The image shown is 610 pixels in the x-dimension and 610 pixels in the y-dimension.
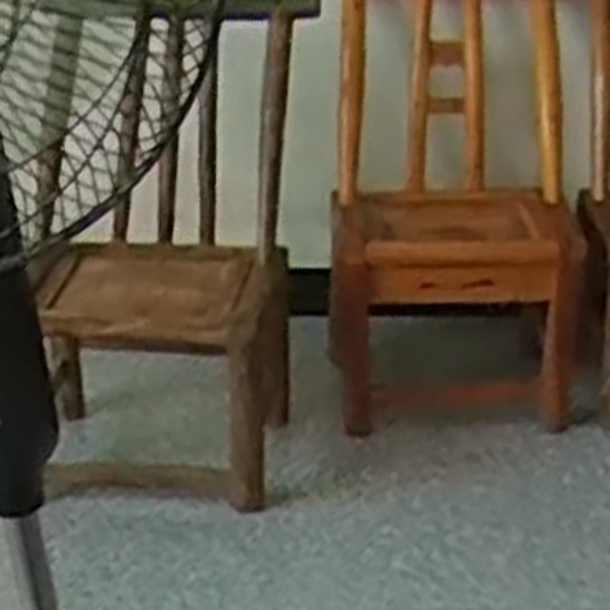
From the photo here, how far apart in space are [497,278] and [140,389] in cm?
58.2

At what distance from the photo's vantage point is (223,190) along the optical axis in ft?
5.650

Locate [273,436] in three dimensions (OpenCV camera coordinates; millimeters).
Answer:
(-45, 188, 1754)

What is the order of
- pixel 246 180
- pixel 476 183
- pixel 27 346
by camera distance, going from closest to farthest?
1. pixel 27 346
2. pixel 246 180
3. pixel 476 183

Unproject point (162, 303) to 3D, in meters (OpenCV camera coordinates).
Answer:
(-0.183, -0.002, 1.596)

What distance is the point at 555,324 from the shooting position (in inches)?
68.49

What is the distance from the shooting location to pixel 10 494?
0.821m

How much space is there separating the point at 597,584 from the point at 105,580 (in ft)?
2.015

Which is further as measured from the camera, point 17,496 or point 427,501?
point 427,501

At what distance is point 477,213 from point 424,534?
472mm

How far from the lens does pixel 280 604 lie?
4.873ft

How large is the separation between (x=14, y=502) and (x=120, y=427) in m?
1.006

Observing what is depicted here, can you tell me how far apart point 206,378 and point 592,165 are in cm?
68.1

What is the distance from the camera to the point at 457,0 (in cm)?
179.2

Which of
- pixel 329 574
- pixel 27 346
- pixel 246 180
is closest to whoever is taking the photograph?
pixel 27 346

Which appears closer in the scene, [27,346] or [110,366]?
[27,346]

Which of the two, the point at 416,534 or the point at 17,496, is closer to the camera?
the point at 17,496

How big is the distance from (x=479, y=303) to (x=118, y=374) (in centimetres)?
59.0

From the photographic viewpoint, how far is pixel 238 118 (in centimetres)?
168.3

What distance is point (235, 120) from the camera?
1683 millimetres

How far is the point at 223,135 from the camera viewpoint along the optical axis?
1.692m

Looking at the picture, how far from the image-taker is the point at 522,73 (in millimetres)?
1838

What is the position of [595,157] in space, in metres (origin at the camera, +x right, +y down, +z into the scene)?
(0.450, -0.229, 1.882)
